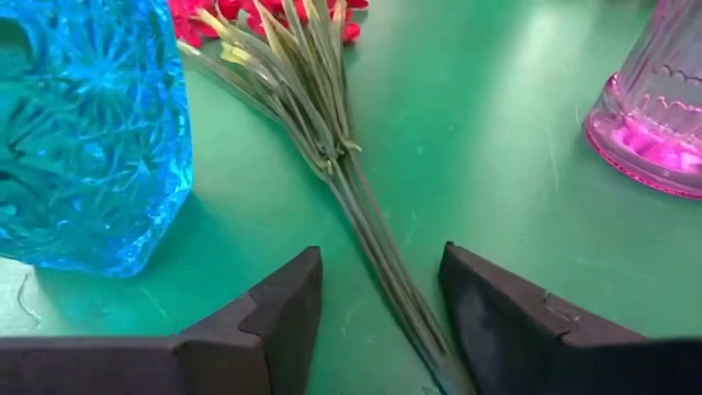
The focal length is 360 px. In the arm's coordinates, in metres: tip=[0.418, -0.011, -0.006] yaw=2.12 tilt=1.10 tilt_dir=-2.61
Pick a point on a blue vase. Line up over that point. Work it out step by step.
Blue vase: at (95, 158)
Going straight down, the gripper lands at: (387, 262)
Offset right in the picture ≈ -0.070 m
Offset up in the picture ≈ 0.002 m
Picture right, in the arm's axes = (cos(yaw), sin(yaw)) = (cos(2.12), sin(2.12)) = (-0.522, 0.853)
Picture up, in the arm's axes = (-sin(yaw), cos(yaw)) = (-0.853, -0.522)
Move = offset right × picture right + offset up × picture up = -0.070 × (-0.522, 0.853) + 0.002 × (-0.853, -0.522) = (0.035, -0.061) m
Goal = tip + move = (0.418, -0.011) + (0.035, -0.061) = (0.453, -0.072) m
Length of the move = √(0.035² + (-0.061)²) = 0.070 m
Lined up already (within 0.02 m)? 0.070 ≥ 0.02, so no
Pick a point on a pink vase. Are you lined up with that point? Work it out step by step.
Pink vase: at (644, 119)
Going straight down, the gripper lands at: (387, 262)
Offset right in the picture ≈ 0.093 m
Offset up in the picture ≈ 0.044 m
Picture right, in the arm's axes = (cos(yaw), sin(yaw)) = (cos(2.12), sin(2.12)) = (-0.522, 0.853)
Picture up, in the arm's axes = (-sin(yaw), cos(yaw)) = (-0.853, -0.522)
Move = offset right × picture right + offset up × picture up = 0.093 × (-0.522, 0.853) + 0.044 × (-0.853, -0.522) = (-0.086, 0.056) m
Goal = tip + move = (0.418, -0.011) + (-0.086, 0.056) = (0.332, 0.045) m
Length of the move = √((-0.086)² + 0.056²) = 0.103 m
Lined up (within 0.02 m)? 0.103 ≥ 0.02, so no
